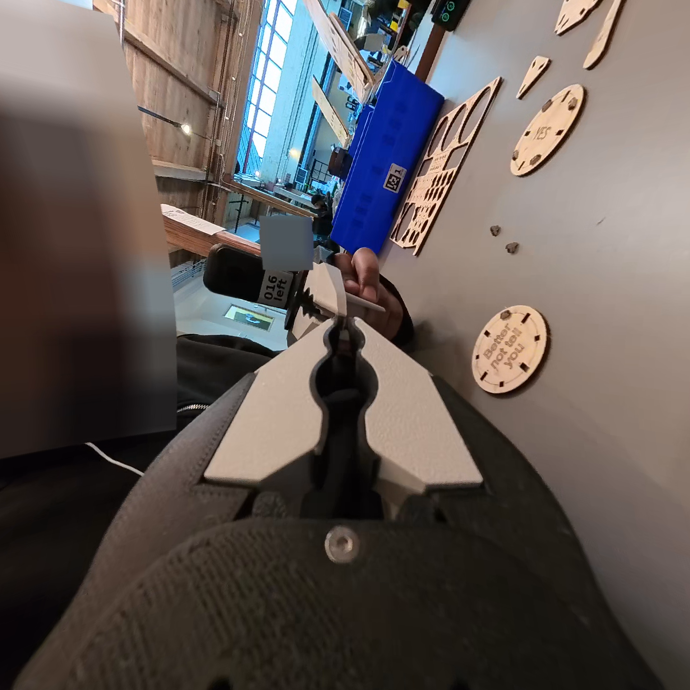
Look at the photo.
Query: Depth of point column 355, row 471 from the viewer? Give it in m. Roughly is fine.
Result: approximately 0.24 metres
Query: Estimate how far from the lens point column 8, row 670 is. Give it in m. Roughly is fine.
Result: approximately 0.15 metres
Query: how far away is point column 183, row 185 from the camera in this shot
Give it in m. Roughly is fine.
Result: approximately 4.78 metres
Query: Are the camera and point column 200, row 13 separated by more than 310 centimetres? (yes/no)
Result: yes
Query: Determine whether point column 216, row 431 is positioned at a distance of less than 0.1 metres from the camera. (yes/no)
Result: yes
